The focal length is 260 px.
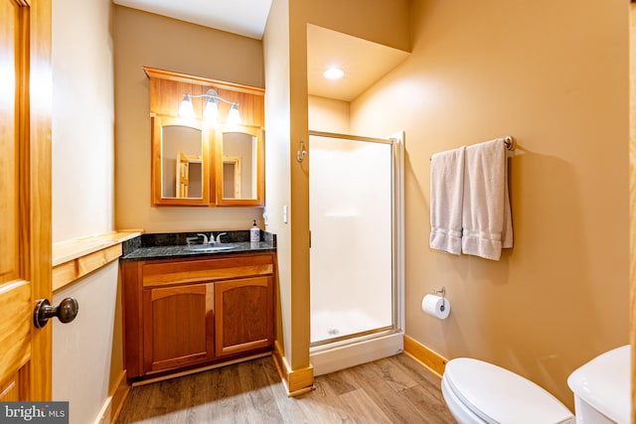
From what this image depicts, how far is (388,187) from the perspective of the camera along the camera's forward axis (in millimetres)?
2203

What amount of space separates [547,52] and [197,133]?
247 centimetres

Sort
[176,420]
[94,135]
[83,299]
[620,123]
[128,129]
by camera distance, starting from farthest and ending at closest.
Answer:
[128,129]
[94,135]
[176,420]
[83,299]
[620,123]

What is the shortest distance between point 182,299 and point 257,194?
111 cm

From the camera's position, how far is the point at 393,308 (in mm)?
2164

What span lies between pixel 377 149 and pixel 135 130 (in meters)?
2.07

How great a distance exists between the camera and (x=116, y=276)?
1629 mm

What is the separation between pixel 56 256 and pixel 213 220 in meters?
1.49

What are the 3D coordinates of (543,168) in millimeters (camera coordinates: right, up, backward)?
(1109, 215, -1260)

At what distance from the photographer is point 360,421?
4.66 ft

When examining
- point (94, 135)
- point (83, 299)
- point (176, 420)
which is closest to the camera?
point (83, 299)

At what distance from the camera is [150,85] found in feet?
7.23

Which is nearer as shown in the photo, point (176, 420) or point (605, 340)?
point (605, 340)

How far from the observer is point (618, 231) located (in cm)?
102

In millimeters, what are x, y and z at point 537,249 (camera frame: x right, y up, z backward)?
(1107, -191, -1292)

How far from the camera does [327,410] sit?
150cm

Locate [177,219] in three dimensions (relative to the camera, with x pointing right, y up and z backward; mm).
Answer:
(-1287, -73, -2340)

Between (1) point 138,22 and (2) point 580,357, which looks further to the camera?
(1) point 138,22

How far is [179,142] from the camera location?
2.29 meters

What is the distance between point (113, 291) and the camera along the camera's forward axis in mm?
1573

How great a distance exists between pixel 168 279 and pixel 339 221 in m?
1.36

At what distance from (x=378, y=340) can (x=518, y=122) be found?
1.73 meters
